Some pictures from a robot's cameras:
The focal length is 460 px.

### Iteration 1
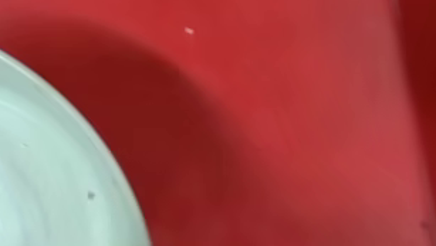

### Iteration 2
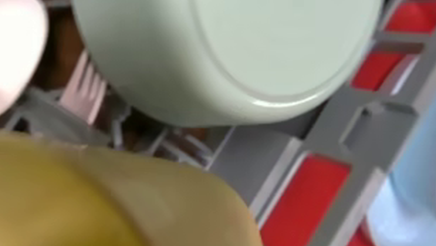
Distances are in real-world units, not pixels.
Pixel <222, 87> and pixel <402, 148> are 3.4 in apart.

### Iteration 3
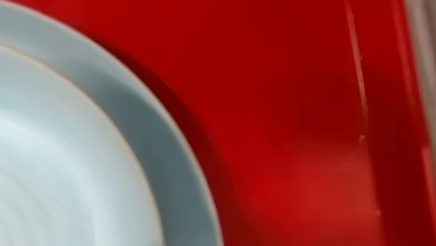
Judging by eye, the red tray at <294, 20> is 7.3 in from the camera.
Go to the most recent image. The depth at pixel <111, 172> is 6.0 in.
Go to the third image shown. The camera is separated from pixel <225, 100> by 6.9 in.
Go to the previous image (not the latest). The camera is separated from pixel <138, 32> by 5.9 in.
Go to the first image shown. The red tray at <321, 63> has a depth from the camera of 5.7 in.
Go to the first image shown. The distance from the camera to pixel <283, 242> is 5.8 in.
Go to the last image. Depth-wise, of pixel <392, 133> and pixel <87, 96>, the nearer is pixel <87, 96>.
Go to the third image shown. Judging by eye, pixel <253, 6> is 7.2 in from the camera.
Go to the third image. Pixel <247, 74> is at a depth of 7.0 in.
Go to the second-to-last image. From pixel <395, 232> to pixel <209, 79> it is 11.5 in.
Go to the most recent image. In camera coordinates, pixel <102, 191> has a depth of 6.0 in.
